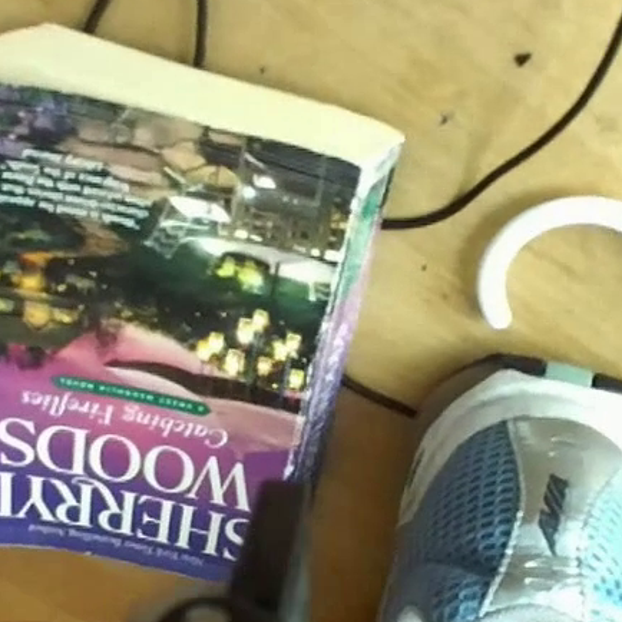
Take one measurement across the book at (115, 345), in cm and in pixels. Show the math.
Actual span: about 15.6 cm
Edges: (63, 550), (188, 65)
Apparent span = sqrt((188 - 63)^2 + (550 - 65)^2) = 501 px
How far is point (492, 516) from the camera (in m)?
0.292
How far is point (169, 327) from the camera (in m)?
0.288
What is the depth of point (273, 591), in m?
0.126
